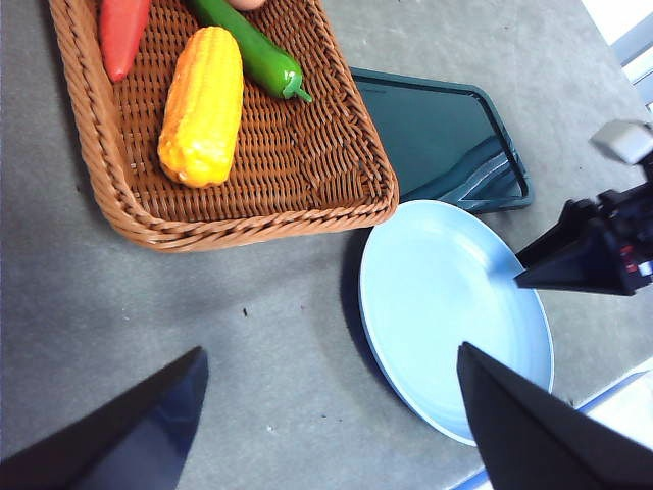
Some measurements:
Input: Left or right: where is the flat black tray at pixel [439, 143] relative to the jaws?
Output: right
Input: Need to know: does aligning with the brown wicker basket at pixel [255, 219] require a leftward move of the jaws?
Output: yes
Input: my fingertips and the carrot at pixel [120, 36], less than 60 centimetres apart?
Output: yes
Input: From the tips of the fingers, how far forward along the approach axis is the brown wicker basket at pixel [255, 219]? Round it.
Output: 14 centimetres
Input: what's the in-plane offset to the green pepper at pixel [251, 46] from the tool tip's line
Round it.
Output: left: 6 centimetres, then up: 9 centimetres
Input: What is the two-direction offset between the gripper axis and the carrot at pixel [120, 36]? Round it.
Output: left: 14 centimetres, then up: 9 centimetres
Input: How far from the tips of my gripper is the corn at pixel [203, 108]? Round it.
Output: 21 centimetres
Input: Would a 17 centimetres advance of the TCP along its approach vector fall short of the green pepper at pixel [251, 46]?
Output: yes
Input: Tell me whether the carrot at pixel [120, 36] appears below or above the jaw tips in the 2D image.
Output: above
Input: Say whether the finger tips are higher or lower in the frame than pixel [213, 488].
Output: higher
